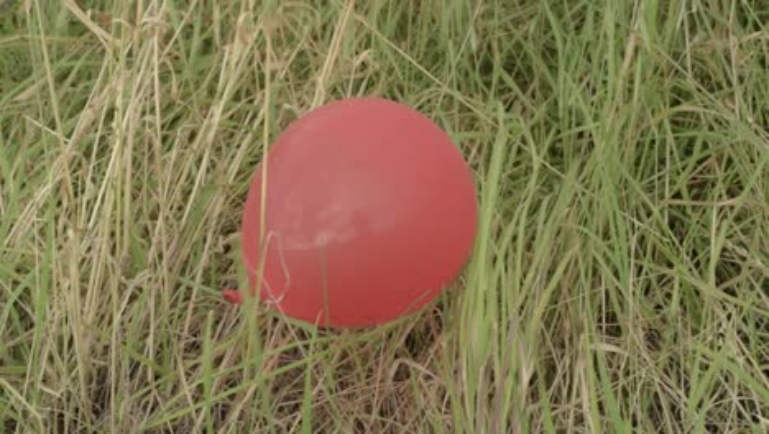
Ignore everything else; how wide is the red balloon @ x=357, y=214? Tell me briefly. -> Approximately 0.21 m.
